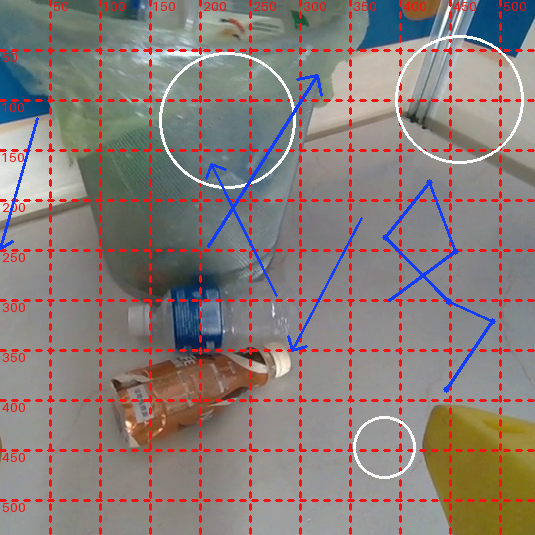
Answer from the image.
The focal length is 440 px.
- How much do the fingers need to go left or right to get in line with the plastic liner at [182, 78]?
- My estimate is 1.8 cm to the left.
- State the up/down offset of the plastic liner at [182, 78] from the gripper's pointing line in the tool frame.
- It's 5.9 cm up.
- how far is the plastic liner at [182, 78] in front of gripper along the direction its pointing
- The plastic liner at [182, 78]: 25.4 cm.
